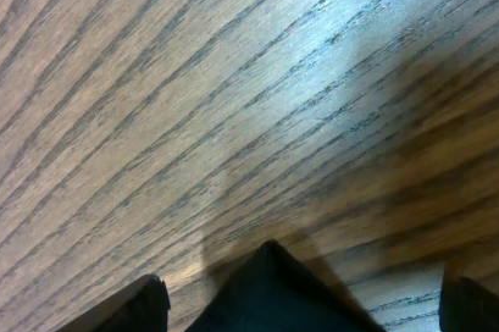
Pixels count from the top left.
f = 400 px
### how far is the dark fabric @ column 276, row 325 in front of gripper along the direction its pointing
0.8 cm.

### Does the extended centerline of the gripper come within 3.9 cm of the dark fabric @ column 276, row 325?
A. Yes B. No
A

